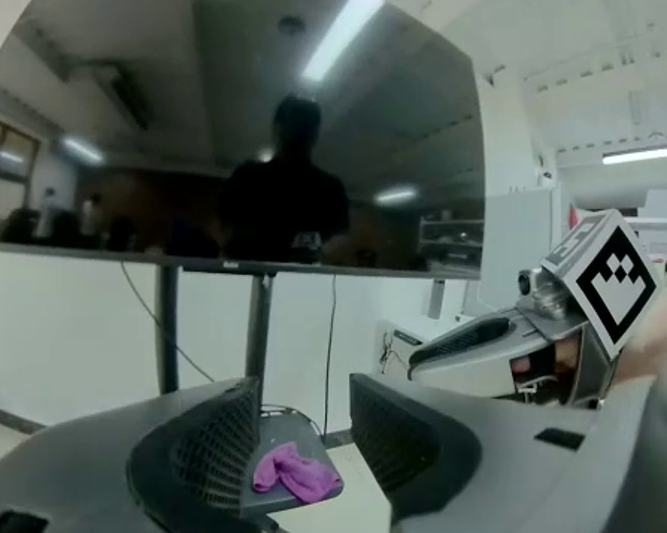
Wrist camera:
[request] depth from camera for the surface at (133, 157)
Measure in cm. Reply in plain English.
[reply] I'd estimate 23.9 cm.
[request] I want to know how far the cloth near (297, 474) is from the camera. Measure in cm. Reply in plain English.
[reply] The camera is 36.0 cm from the cloth near (297, 474).
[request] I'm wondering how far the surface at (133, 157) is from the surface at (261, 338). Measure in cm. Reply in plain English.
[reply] Around 43.6 cm, point to point.
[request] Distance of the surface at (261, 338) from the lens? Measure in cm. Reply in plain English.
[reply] I'd estimate 49.0 cm.
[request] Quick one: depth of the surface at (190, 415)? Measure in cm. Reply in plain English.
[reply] Looks like 5.2 cm.
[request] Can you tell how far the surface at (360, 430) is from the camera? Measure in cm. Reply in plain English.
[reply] It's 9.0 cm away.
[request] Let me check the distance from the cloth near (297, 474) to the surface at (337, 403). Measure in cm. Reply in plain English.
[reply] 79.0 cm or so.
